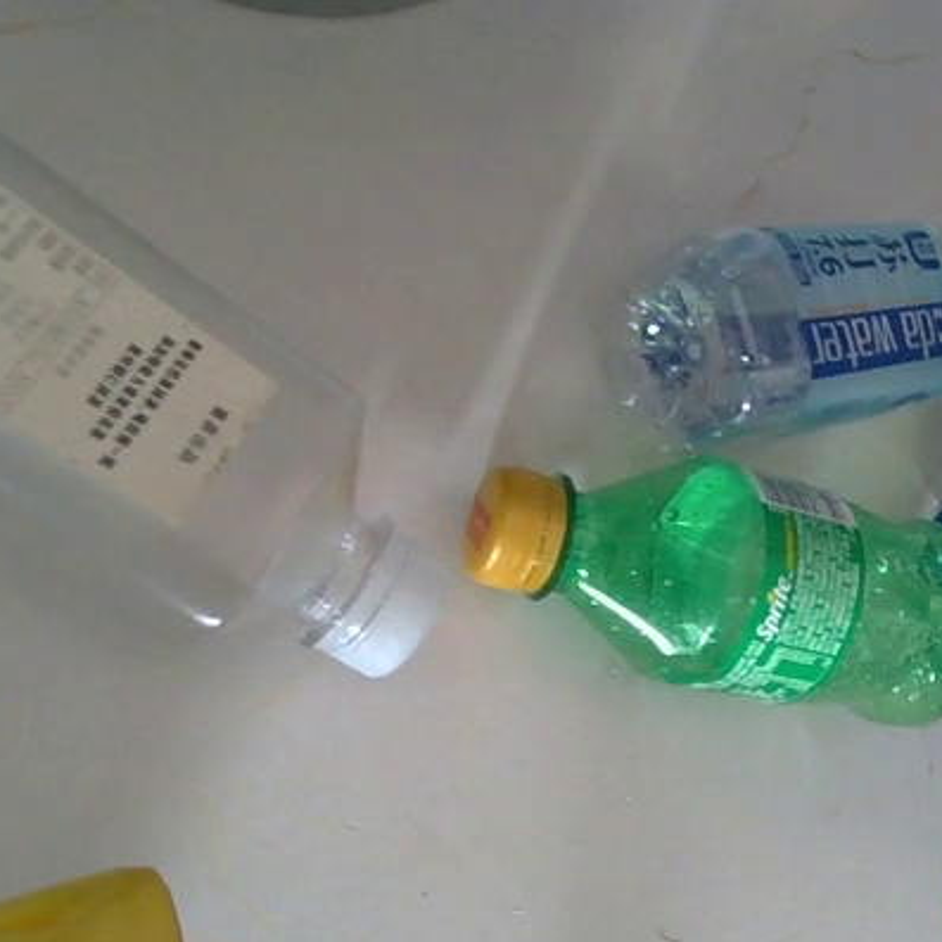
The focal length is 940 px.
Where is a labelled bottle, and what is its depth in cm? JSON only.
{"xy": [100, 404], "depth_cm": 15.1}
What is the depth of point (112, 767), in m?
0.196
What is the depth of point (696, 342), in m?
0.246
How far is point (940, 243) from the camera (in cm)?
28.4
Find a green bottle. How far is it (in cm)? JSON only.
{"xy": [732, 580], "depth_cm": 22.5}
